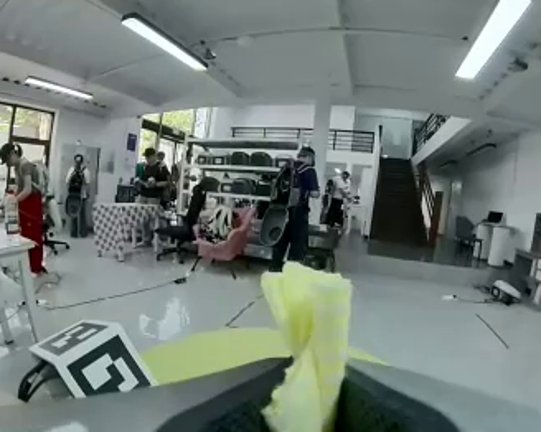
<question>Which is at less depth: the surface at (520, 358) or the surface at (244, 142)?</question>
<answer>The surface at (520, 358)</answer>
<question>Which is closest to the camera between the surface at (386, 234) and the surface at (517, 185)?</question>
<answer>The surface at (517, 185)</answer>
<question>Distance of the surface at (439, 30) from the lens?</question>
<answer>Around 1.67 m</answer>
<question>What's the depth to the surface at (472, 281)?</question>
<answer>Around 2.80 m</answer>
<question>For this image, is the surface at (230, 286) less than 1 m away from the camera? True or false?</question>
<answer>False</answer>
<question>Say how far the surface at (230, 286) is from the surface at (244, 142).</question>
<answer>Around 2.07 m</answer>
